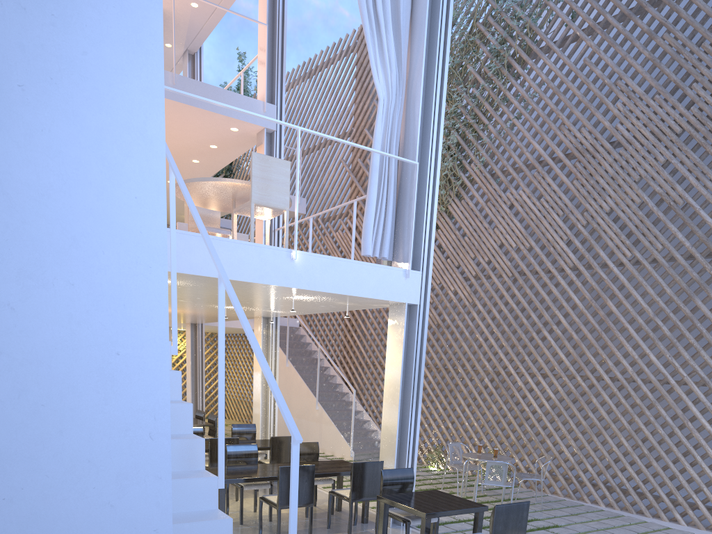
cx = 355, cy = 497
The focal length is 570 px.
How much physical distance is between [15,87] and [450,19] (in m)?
3.11

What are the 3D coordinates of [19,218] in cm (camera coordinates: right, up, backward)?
(-30, 25, -51)

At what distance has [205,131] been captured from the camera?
4346mm

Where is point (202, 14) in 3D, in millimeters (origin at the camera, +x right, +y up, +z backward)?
(-1307, 4114, -4876)

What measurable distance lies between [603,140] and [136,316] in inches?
174

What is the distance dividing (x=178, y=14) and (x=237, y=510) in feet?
14.8

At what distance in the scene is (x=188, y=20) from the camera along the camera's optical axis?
4.98 meters

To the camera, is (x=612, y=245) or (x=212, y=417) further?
(x=212, y=417)

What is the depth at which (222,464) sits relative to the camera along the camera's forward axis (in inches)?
63.2

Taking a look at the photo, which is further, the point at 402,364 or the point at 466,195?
the point at 466,195

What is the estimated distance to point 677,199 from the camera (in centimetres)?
356

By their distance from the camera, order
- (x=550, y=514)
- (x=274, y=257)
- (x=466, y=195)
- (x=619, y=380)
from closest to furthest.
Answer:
(x=274, y=257)
(x=550, y=514)
(x=619, y=380)
(x=466, y=195)

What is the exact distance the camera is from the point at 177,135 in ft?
14.6

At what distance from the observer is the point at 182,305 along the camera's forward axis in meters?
3.93

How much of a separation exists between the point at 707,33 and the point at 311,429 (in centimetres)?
414

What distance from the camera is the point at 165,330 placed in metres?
0.59

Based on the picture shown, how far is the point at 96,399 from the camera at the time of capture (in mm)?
573

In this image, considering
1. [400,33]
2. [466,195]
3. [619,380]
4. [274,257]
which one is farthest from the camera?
[466,195]

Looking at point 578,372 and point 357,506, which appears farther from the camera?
point 578,372

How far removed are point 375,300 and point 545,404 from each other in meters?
2.03

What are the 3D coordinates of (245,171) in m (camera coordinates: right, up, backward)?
(-1.54, 4.54, -7.97)

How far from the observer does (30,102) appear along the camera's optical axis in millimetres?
494

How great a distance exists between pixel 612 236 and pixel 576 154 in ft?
2.24
